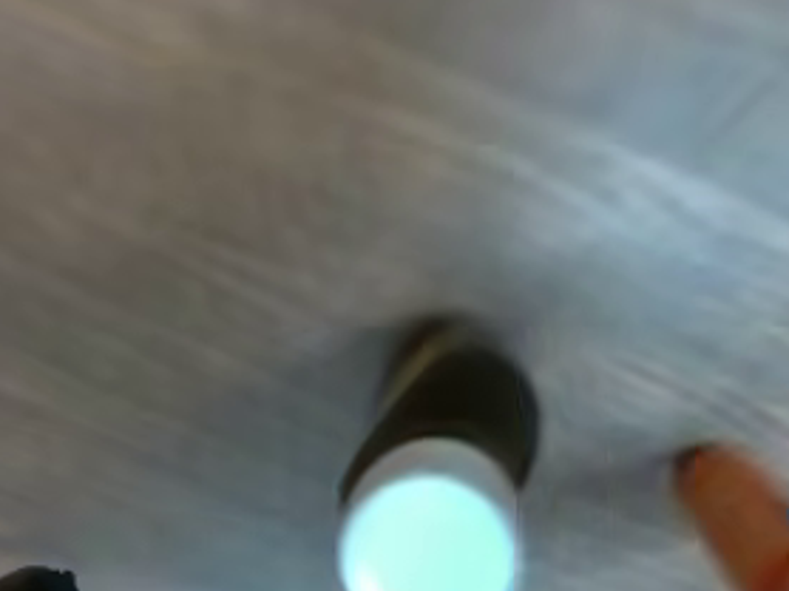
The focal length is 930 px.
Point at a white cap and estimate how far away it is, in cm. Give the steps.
Location: (429, 538)
Edges: (339, 541), (517, 541)
Apparent size = 517 - 339 = 178 px
True size ≈ 2.8 cm
Distance = focal length · true size / apparent size = 930 · 2.8 / 178 = 14.6 cm
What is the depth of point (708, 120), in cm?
25.2
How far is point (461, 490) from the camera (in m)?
0.145
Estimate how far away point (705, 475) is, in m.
0.251
